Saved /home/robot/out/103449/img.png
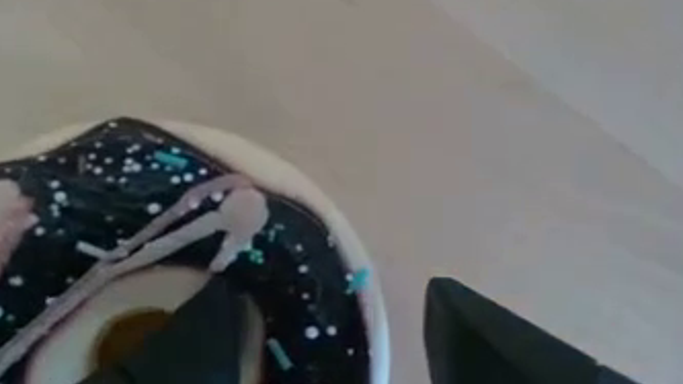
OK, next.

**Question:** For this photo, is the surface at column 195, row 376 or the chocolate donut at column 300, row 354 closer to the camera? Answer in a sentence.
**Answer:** Of the surface at column 195, row 376 and the chocolate donut at column 300, row 354, nearest the camera position is the surface at column 195, row 376.

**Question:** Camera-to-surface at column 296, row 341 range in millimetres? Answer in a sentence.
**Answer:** The picture puts the surface at column 296, row 341 at a depth of 99 millimeters.

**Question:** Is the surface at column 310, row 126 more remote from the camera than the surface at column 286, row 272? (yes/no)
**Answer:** yes

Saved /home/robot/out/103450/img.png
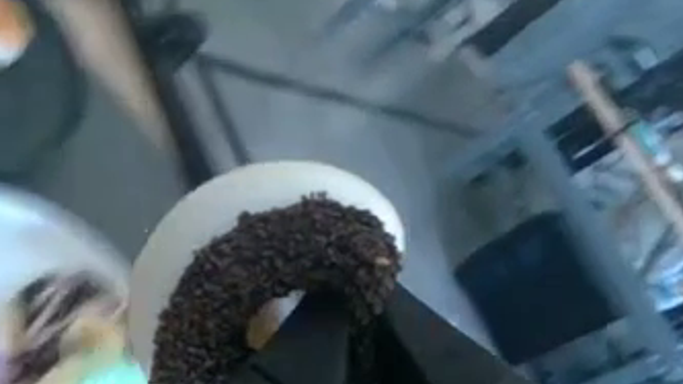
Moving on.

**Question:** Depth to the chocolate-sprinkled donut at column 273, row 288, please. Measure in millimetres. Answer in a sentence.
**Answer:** The picture puts the chocolate-sprinkled donut at column 273, row 288 at a depth of 102 millimeters.

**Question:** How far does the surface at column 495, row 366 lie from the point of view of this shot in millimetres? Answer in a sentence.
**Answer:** The distance between the lens and the surface at column 495, row 366 is 76 millimeters.

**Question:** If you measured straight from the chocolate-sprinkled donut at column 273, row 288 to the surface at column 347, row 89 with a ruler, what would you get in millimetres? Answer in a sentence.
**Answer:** The real-world distance between the chocolate-sprinkled donut at column 273, row 288 and the surface at column 347, row 89 is approximately 3238 millimeters.

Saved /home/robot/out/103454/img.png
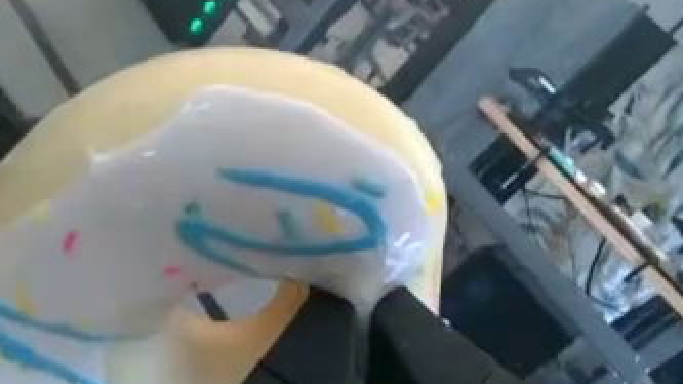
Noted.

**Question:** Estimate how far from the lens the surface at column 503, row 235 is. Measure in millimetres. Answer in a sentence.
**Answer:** The surface at column 503, row 235 sits 3154 millimeters from the camera.

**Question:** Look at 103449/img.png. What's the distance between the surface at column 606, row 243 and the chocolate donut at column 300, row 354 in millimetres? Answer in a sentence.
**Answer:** The 3D distance between the surface at column 606, row 243 and the chocolate donut at column 300, row 354 comes to 77 millimeters.

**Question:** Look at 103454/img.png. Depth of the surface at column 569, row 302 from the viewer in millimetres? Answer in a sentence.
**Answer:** The camera's distance to the surface at column 569, row 302 comes out to 2920 millimeters.

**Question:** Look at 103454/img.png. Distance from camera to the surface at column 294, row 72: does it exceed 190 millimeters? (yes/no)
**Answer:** no

